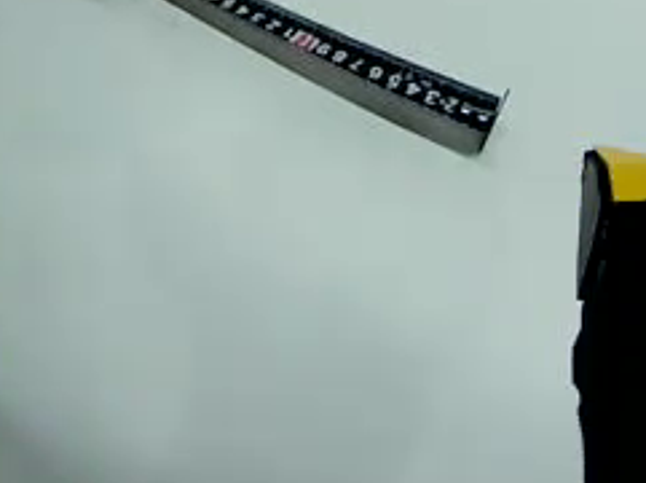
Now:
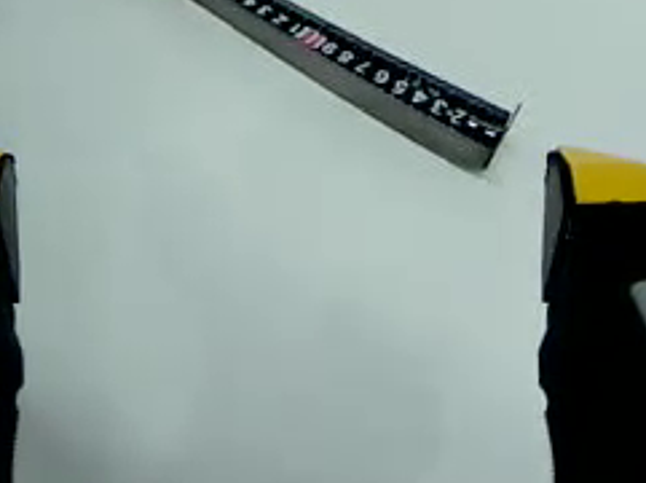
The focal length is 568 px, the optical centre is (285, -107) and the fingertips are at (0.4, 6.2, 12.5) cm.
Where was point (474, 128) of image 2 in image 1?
[468, 115]
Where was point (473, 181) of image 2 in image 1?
[468, 166]
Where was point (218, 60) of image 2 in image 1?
[211, 67]
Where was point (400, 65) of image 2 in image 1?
[392, 61]
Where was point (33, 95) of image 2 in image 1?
[24, 107]
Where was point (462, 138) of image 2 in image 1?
[456, 124]
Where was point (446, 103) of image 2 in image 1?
[438, 93]
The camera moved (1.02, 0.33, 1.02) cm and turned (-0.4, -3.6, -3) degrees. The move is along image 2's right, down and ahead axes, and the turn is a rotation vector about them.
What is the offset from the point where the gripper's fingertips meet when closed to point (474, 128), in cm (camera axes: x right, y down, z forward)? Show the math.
In image 1: (468, 115)
Lens distortion: too large to triangulate
Depth ≈ 21.2 cm
Right of the camera ≈ 7.8 cm
Down from the camera ≈ 9.8 cm
Offset = (right, down, depth) − fingertips = (7.8, 9.8, 21.2) − (0.4, 6.2, 12.5) = (7.4, 3.6, 8.7) cm
Is that point where the fingertips would close? no
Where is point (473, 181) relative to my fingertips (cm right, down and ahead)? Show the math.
In image 1: (468, 166)
Lens distortion: too large to triangulate
Depth ≈ 20.7 cm
Right of the camera ≈ 7.8 cm
Down from the camera ≈ 12.1 cm
Offset = (right, down, depth) − fingertips = (7.8, 12.1, 20.7) − (0.4, 6.2, 12.5) = (7.4, 5.9, 8.2) cm
Is that point where the fingertips would close? no
